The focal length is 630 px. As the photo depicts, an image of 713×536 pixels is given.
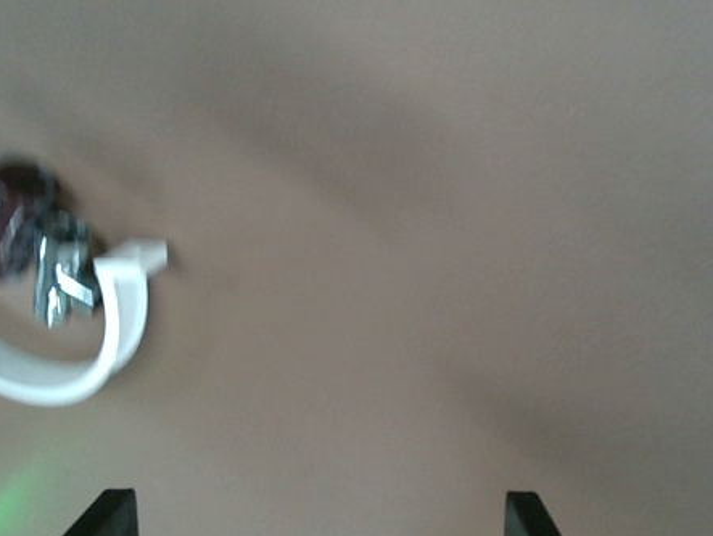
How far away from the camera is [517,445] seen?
29.8 centimetres

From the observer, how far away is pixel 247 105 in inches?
10.28

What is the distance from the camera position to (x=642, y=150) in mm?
225

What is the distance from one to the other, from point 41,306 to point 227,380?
10.3 cm

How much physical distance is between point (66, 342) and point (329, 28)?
23.8 cm

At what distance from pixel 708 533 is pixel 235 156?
28.2cm

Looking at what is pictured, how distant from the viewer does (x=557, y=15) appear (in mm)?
215

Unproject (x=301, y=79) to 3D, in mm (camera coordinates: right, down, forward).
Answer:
(-22, -74, 250)

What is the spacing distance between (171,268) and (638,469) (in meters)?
0.243

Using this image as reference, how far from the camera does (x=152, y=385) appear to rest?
0.352 metres

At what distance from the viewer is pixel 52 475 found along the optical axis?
422mm

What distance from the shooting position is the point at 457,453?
0.311m

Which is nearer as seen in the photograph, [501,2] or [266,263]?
[501,2]

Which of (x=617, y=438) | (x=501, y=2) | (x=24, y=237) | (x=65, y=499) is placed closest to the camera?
(x=501, y=2)

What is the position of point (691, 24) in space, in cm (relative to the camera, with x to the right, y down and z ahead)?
(10.9, -7.9, 20.4)

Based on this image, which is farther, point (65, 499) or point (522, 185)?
point (65, 499)

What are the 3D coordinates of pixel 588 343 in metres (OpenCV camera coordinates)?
(0.099, 0.032, 0.264)

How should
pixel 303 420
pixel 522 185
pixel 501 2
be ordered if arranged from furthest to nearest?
1. pixel 303 420
2. pixel 522 185
3. pixel 501 2

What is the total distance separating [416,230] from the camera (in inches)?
10.39

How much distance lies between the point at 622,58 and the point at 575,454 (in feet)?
0.584

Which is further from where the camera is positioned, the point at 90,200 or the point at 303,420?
the point at 303,420

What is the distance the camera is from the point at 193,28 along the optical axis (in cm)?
25.3

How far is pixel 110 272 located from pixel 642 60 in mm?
237
